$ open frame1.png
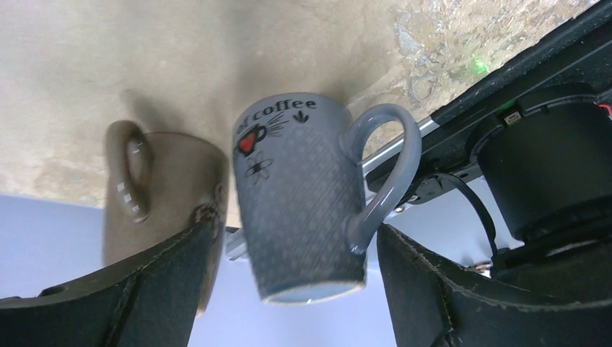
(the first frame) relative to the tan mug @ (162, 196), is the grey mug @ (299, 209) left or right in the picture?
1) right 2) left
1
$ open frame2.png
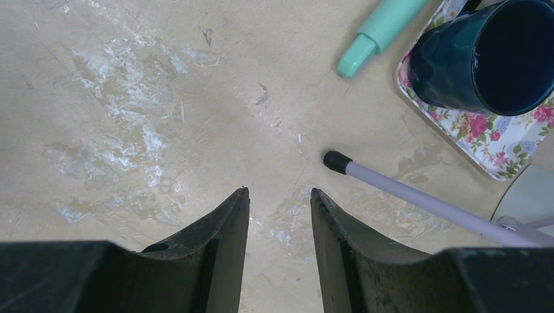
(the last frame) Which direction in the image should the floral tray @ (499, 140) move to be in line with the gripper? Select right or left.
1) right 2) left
2
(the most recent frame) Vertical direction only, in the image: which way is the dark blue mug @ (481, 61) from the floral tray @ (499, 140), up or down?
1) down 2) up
2
